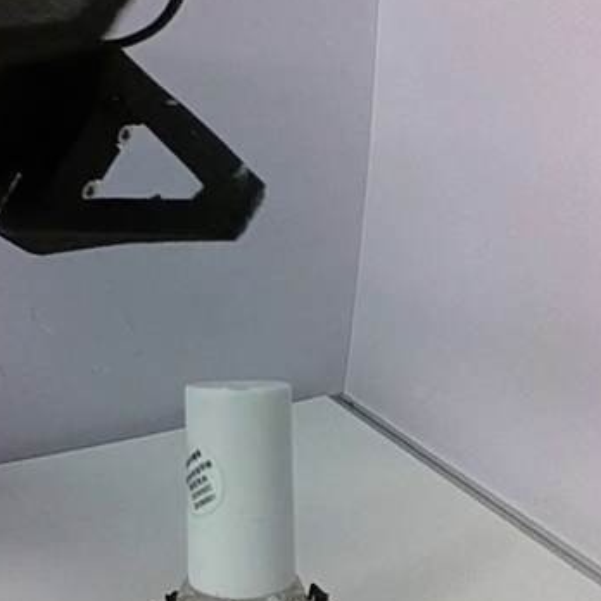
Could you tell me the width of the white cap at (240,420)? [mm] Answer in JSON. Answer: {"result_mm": 14}
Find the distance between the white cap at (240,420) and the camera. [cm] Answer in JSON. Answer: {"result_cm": 7.7}
